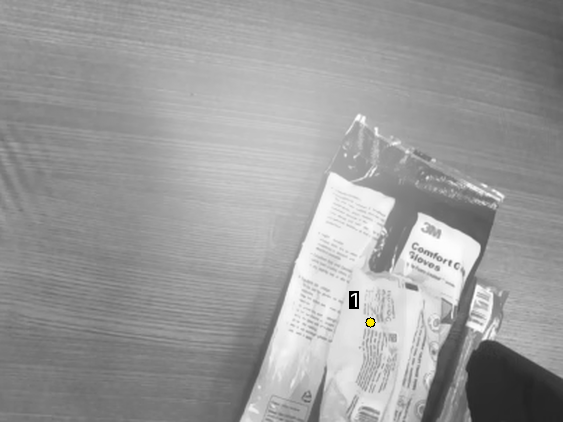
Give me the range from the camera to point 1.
28.7 cm
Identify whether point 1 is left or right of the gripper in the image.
right
